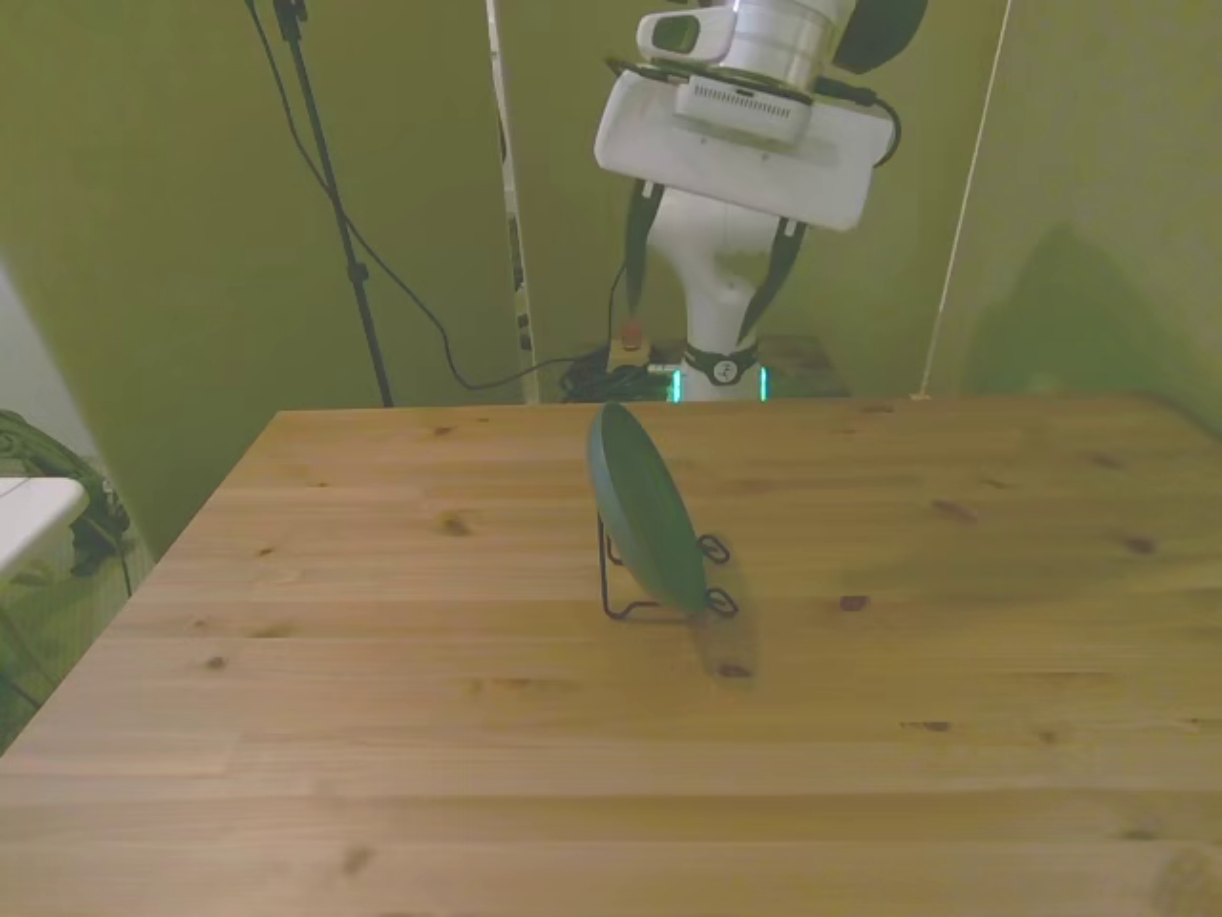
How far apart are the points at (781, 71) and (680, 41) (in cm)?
7.2
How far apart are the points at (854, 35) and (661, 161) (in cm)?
18.8
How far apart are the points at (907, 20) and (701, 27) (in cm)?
18.3
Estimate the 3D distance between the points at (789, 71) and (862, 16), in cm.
12.4
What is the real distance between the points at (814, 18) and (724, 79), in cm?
6.6
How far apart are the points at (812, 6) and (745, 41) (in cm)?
4.8
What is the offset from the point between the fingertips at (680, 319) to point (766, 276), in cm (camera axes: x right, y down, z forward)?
6.1, -2.7, -3.2
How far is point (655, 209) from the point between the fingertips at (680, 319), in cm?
8.6
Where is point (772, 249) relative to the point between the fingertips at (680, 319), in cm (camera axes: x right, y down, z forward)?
6.4, -4.5, -3.8
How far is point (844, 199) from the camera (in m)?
0.522
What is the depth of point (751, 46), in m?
0.485
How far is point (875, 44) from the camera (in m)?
0.571
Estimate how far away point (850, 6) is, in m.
0.554
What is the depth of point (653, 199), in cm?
55.4
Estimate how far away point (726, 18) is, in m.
0.487
